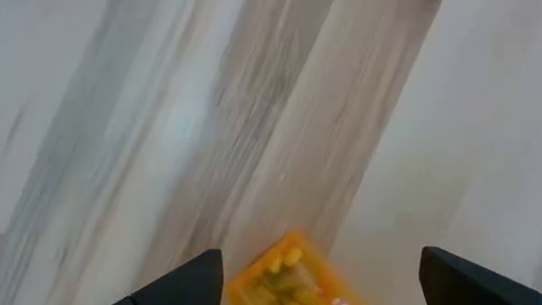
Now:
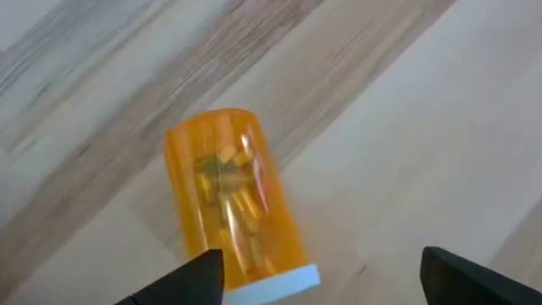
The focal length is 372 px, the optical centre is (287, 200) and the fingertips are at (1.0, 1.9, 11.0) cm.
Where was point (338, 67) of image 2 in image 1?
[344, 128]
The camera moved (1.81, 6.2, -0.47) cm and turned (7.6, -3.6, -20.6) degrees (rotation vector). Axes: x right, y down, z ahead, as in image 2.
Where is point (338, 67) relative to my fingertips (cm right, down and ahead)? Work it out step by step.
In image 1: (344, 128)
Lens distortion: small
Without the rotation = (344, 128) rotated by (-7.6, 3.6, 20.6) degrees = (380, 205)
Parallax in y = 205 - 67 = 138 px
Pixels from centre = 205 - 200 = 5 px
Depth = (focal length × move down - pixels from centre × move ahead) / parallax = (372 × 6.2 - 5 × (-0.47)) / 138 = (2306.4 - (-2.35)) / 138 = 2308.75 / 138 = 16.7 cm
Right of the camera = (x - centre x) × depth / focal length = (338 - 287) × 16.7 / 372 = 2.3 cm
Down from the camera = (y - centre y) × depth / focal length = (67 - 200) × 16.7 / 372 = -6.0 cm
From the fingertips = (right, down, depth) - fingertips = (2.3, -6.0, 16.7) - (1.0, 1.9, 11.0) = (1.3, -7.9, 5.7) cm
Between the fingers? no
